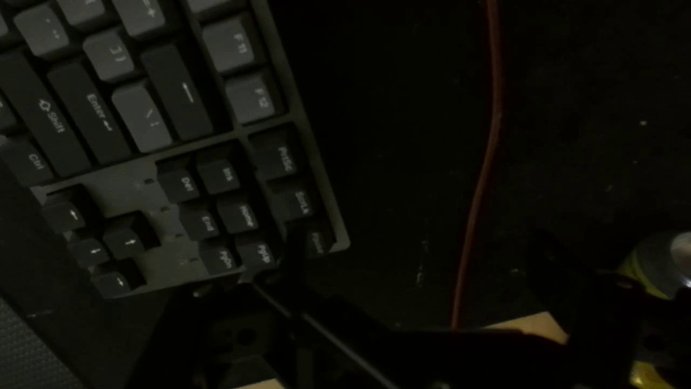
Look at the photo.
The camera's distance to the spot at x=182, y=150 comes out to 15.2 cm.
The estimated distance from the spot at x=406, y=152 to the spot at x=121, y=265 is 13.7 cm.
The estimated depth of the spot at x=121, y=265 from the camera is 17.8 cm.
